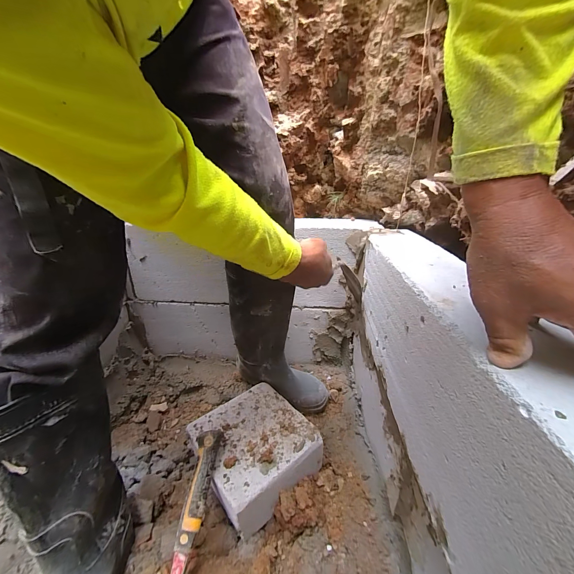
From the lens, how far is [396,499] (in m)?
0.418

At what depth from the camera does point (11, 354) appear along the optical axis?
0.939 feet

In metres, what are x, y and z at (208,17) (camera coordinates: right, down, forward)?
(-0.099, -0.339, 0.356)

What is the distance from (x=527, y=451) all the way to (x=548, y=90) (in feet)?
0.705

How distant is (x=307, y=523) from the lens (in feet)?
1.542

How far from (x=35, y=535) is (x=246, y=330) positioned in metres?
0.394

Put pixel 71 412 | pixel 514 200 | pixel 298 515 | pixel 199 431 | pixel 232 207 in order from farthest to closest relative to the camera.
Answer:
pixel 199 431, pixel 298 515, pixel 71 412, pixel 232 207, pixel 514 200

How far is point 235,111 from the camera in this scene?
38.0cm

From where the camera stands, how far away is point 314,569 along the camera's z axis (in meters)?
0.432

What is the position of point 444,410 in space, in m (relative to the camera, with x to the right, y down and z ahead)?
(0.144, 0.113, 0.260)

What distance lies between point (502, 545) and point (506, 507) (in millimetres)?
27

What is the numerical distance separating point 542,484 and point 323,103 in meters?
0.688

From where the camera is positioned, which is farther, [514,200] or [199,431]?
[199,431]

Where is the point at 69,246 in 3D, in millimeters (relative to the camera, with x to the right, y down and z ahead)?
(-233, -43, 303)

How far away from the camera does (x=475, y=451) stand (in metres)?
0.212

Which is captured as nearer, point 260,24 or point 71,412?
point 71,412

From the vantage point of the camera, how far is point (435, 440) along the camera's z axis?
0.903 ft

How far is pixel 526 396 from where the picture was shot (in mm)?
171

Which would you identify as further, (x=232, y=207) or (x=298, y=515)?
(x=298, y=515)

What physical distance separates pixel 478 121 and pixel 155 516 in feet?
2.362

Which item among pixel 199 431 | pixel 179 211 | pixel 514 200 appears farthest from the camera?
pixel 199 431

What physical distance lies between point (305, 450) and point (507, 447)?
15.60 inches

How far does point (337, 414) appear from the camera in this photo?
65.2 centimetres
